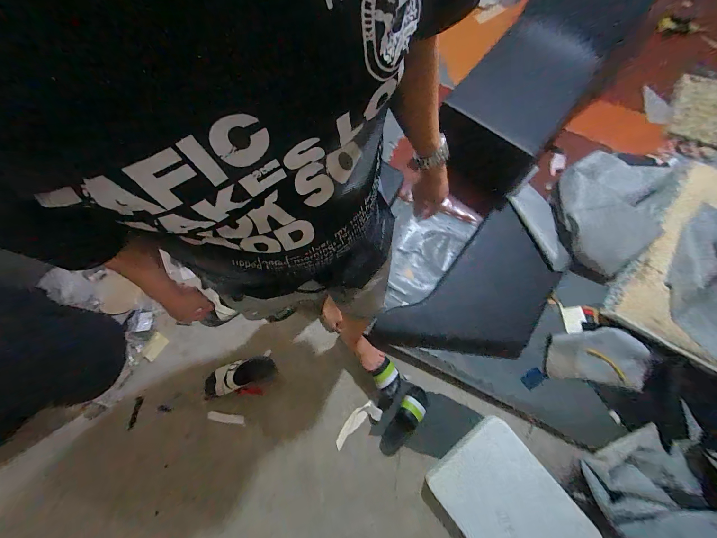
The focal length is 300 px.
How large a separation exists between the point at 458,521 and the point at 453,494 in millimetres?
79

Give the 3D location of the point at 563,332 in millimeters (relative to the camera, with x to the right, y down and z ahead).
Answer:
(805, 248, 1195)

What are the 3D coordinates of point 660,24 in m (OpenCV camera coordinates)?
(1.507, -1.219, 1.521)

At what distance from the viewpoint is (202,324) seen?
48.42 inches

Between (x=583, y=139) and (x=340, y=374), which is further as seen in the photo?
(x=583, y=139)

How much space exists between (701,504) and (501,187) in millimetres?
1221

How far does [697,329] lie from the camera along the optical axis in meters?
1.12

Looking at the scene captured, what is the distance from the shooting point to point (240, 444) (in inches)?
43.08

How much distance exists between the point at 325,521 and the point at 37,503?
104.3cm

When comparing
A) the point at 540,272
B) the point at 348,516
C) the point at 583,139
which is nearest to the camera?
the point at 348,516

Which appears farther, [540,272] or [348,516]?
[540,272]

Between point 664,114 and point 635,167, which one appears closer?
point 635,167

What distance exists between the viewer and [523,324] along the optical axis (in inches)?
47.86

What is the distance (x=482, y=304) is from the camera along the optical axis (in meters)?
1.24

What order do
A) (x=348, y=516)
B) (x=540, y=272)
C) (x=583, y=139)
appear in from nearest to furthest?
(x=348, y=516) → (x=540, y=272) → (x=583, y=139)

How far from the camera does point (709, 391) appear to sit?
1.02m

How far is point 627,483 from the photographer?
1.03m

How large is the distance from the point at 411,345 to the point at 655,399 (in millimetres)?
857

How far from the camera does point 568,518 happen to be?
3.361 ft

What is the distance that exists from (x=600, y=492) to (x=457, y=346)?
66.1cm

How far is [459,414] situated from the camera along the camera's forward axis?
1.15m

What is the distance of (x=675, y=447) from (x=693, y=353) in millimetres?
323

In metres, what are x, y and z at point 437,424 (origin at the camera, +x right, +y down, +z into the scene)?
(0.290, 0.570, 1.121)
